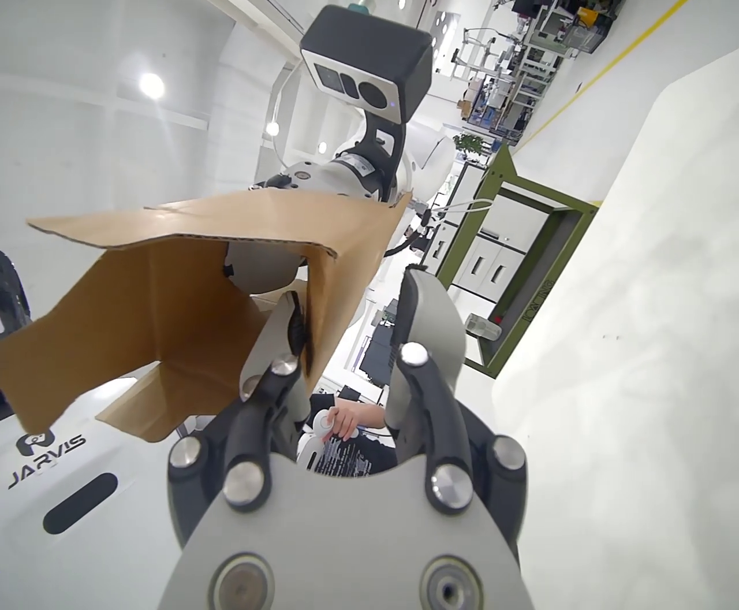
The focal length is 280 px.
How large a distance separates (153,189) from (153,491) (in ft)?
14.138

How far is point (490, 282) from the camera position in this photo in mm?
1759

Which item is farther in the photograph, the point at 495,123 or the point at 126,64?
the point at 495,123

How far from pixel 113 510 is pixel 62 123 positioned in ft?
13.030

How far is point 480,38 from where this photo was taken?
4985mm

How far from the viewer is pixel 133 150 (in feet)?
10.503

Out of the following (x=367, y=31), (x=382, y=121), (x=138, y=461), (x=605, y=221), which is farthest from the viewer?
(x=605, y=221)

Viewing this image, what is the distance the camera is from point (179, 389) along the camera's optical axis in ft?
0.467

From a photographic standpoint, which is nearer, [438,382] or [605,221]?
[438,382]

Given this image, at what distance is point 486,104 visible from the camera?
17.428ft

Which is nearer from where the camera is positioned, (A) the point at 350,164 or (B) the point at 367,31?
(B) the point at 367,31

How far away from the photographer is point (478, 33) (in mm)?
5001

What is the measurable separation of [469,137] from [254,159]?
4.264 m

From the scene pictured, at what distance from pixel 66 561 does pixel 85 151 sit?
4.050m

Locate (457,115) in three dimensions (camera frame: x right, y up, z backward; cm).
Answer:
(222.5, 382.0, -568.3)

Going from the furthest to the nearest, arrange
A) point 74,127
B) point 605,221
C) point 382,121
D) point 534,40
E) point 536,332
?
point 534,40
point 74,127
point 536,332
point 605,221
point 382,121

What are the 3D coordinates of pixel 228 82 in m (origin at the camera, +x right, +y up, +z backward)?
(-1.767, 3.032, -3.827)

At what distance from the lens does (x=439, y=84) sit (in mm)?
5698

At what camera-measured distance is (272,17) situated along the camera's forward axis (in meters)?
3.725

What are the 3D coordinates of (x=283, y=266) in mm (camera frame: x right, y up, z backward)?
(-45, 18, -177)

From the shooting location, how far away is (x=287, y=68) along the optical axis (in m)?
4.420

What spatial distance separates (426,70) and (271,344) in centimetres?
15.3

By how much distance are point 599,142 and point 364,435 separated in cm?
283.3
